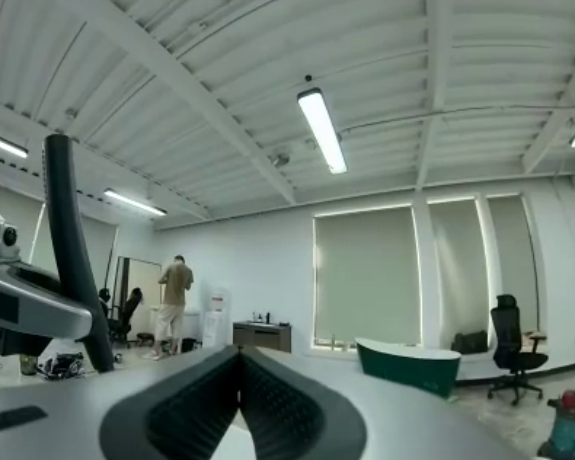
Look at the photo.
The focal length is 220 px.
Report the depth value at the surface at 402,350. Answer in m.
Roughly 2.47 m.

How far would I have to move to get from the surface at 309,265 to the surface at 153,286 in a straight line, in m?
Roughly 3.71 m.

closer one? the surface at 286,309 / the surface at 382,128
The surface at 382,128.

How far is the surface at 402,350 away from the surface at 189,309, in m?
Roughly 3.85 m.

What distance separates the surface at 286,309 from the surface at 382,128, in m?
Roughly 2.97 m.

